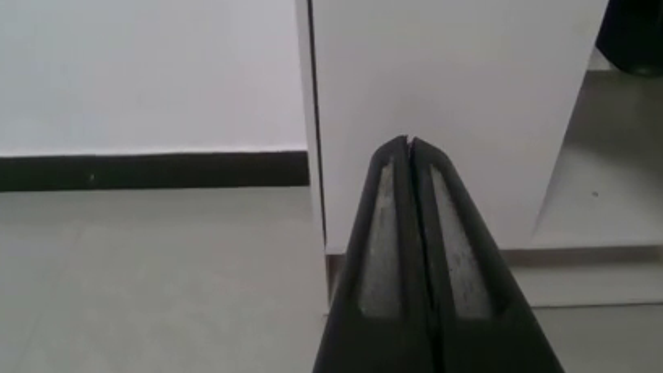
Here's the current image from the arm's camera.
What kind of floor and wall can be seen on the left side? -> There is a pale grey floor meeting a white wall with a black baseboard.
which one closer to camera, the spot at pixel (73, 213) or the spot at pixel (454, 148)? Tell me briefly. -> The spot at pixel (454, 148).
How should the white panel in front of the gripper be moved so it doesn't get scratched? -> slowly, with gentle contact
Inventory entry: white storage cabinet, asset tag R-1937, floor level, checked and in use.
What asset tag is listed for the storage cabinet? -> R-1937
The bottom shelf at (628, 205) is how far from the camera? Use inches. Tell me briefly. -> 25 in from the camera.
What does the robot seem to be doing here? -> It seems to be working at a white cabinet, perhaps moving its door.
